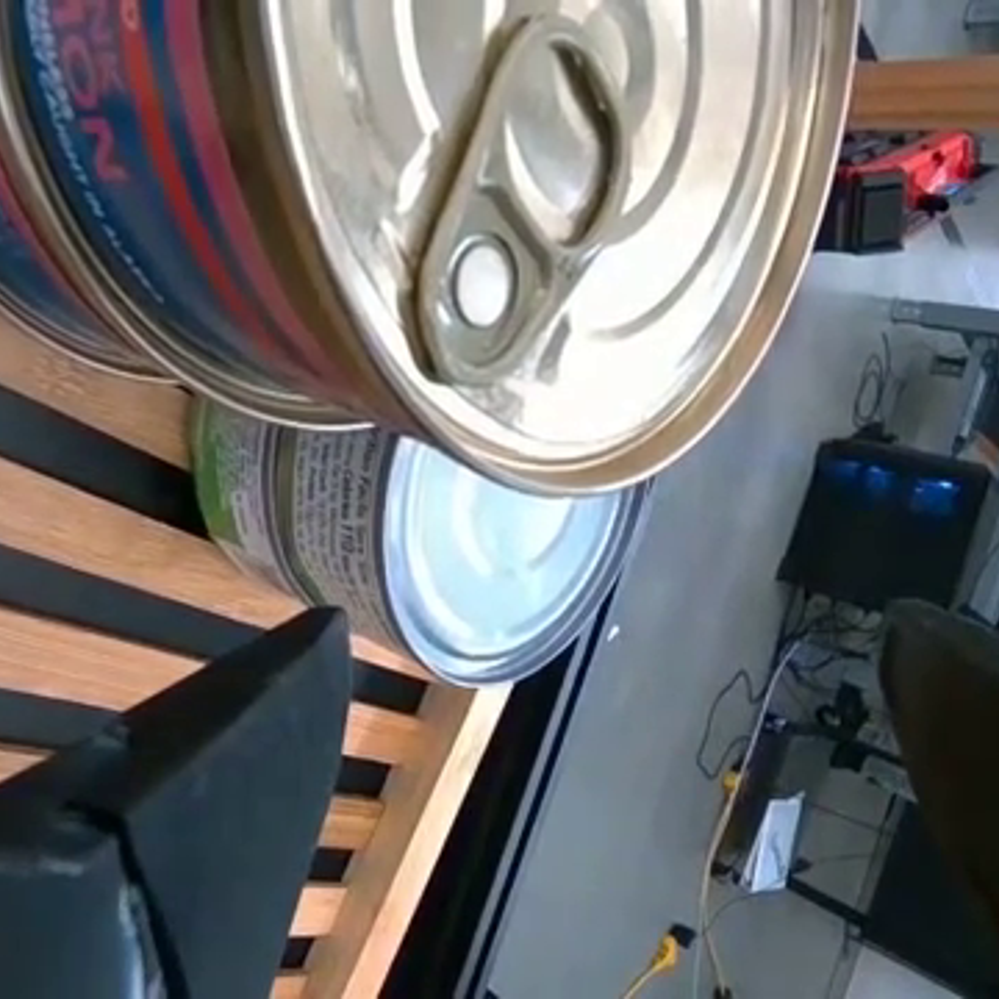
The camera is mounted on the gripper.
**Determine the axial distance between the fingertips and the green-labelled tin @ <381, 528>. (Unit: centimetres) Tell me briefly.**
Roughly 5.1 cm ahead of the tips.

**The red-and-blue labelled tin @ <437, 192>: nearer than 10 cm to the end effector's fingertips?**
yes

**From the jaws, how far left or right is the green-labelled tin @ <381, 528>? (Unit: centimetres) Answer in a sentence.**
My estimate is 3.4 cm to the left.

